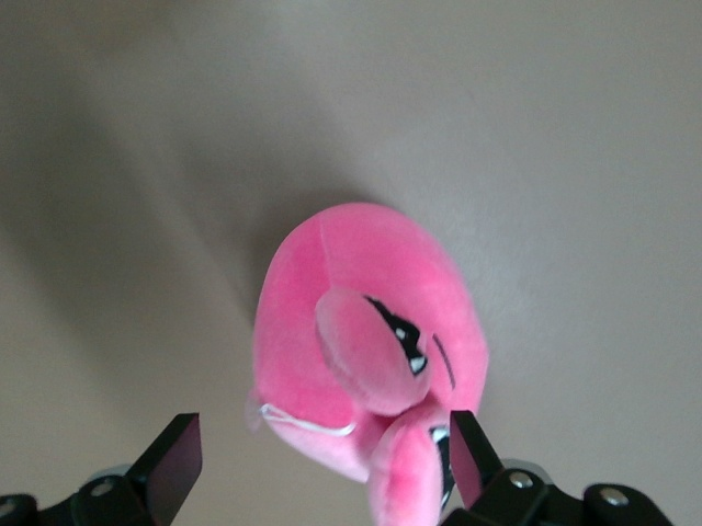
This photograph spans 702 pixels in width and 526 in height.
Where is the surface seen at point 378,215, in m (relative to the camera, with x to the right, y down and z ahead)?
(0.016, -0.031, 0.269)

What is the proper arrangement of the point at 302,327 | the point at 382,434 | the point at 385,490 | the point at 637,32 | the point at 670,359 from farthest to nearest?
the point at 670,359 > the point at 637,32 > the point at 302,327 > the point at 382,434 > the point at 385,490

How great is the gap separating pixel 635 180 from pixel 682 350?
142mm

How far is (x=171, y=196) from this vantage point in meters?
0.36

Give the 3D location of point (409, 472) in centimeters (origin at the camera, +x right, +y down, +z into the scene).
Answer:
(2.3, 8.6, 17.5)

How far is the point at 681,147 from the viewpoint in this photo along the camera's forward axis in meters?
0.32

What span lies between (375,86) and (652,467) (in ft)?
1.27

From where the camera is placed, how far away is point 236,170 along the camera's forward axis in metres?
0.35

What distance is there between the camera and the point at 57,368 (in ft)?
1.26

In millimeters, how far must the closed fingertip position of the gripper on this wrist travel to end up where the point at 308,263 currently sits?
100

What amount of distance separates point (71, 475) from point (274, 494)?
7.66 inches

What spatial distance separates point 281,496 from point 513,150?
0.36 metres

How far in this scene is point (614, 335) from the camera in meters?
0.34

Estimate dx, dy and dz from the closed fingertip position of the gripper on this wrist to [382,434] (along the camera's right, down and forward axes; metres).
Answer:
(0.025, 0.021, 0.038)

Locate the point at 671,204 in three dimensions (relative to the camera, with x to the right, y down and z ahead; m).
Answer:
(0.248, -0.047, 0.327)

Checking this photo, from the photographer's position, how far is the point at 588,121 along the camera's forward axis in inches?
12.83

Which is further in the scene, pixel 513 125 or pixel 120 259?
pixel 120 259

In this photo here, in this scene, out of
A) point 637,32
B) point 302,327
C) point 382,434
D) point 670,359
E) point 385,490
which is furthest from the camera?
point 670,359

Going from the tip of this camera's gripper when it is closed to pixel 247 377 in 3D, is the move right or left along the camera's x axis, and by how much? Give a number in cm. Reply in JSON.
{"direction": "left", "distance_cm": 8.2}

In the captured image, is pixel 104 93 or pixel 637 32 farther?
pixel 104 93

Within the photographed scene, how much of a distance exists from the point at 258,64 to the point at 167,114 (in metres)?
0.09

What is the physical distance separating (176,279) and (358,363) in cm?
25.7

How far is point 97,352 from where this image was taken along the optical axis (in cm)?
38.1

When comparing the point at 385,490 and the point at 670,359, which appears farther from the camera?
the point at 670,359

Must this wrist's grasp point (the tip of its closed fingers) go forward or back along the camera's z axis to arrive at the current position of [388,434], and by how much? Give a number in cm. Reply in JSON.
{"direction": "forward", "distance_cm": 2.4}

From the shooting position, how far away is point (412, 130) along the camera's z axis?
0.34 metres

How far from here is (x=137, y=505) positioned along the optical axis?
3.83 inches
